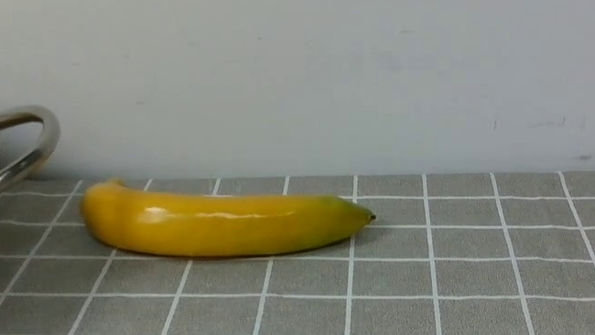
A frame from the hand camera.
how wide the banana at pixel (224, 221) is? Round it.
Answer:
The banana at pixel (224, 221): about 4cm.
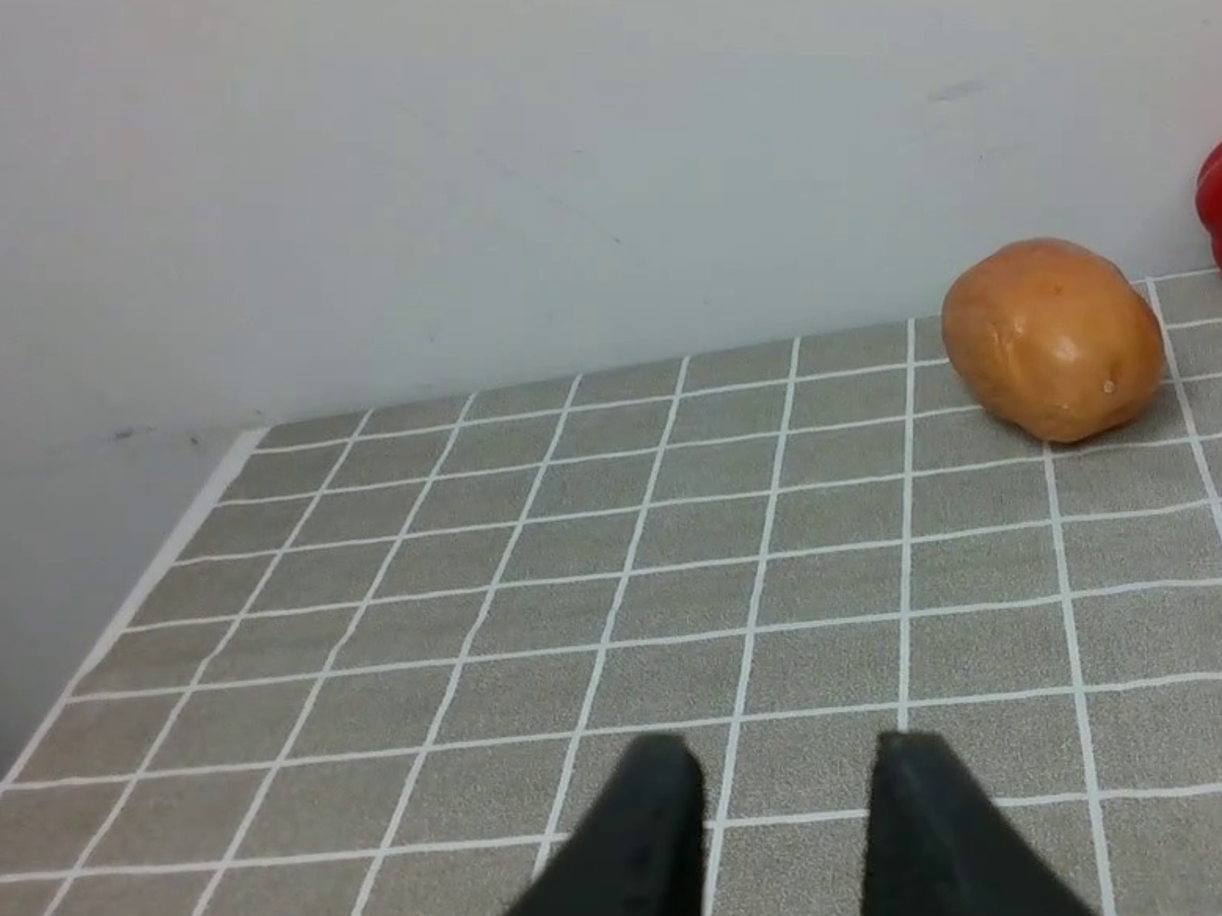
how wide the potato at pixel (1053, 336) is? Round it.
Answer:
The potato at pixel (1053, 336): about 6cm.
